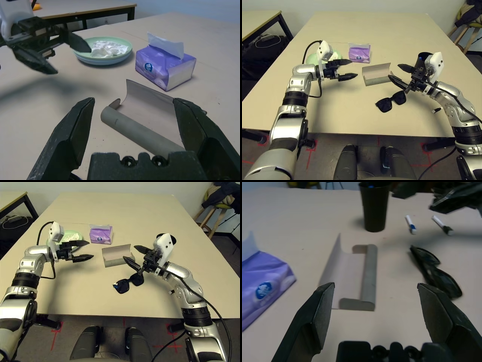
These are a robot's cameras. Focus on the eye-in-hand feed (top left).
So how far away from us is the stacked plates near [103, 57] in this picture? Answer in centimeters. 41.7 centimetres
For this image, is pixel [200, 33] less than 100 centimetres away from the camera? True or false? true
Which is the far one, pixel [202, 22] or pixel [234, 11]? pixel [234, 11]
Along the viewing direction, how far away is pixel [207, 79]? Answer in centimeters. 38.8 centimetres
